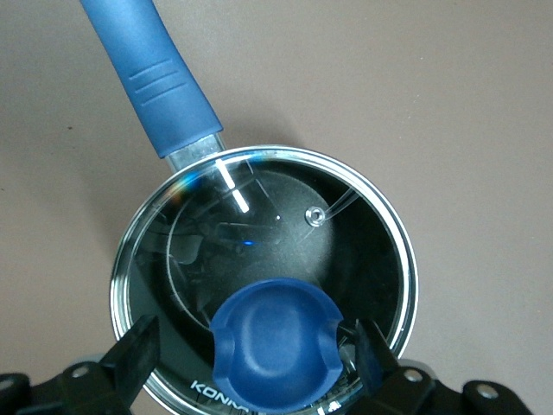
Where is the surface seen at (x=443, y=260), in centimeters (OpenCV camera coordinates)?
(13.9, 4.2, 28.1)

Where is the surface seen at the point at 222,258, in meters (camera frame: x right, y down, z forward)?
(-0.037, 0.032, 0.222)

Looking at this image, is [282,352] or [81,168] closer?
[282,352]

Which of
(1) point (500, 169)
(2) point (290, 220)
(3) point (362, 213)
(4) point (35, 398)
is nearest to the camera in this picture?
(4) point (35, 398)

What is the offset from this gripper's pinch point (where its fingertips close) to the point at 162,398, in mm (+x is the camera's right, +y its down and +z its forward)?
(-55, 41, 19)

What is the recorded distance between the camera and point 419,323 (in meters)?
0.286

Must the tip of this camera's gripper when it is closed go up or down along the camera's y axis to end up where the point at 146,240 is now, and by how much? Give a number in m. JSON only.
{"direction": "up", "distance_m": 0.047}

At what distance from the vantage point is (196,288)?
0.712 ft

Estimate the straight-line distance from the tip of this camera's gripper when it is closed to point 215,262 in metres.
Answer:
0.070

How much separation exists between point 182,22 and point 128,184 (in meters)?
0.123

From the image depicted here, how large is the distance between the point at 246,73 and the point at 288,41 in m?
0.039

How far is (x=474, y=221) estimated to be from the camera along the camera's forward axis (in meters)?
0.280

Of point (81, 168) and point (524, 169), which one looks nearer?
point (81, 168)

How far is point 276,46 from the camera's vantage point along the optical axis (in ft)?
0.808

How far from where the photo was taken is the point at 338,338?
14.4 centimetres

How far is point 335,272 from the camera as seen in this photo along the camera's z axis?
229 millimetres

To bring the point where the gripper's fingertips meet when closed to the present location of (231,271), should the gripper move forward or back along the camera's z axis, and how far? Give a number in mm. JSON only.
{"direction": "forward", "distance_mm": 61}

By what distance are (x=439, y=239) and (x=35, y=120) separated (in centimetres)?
32.1

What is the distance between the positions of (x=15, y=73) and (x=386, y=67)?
267mm

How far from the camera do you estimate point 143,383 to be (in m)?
0.134

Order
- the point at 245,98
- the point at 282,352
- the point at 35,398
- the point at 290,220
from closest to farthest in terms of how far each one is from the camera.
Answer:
the point at 35,398 → the point at 282,352 → the point at 290,220 → the point at 245,98

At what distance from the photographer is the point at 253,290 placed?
14.2 centimetres

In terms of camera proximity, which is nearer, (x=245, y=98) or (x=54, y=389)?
(x=54, y=389)

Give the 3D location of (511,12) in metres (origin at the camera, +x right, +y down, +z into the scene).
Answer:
(0.183, -0.157, 0.263)

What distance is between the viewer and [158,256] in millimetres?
188

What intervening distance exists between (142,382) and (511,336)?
1.027 ft

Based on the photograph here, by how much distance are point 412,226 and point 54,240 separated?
0.907 ft
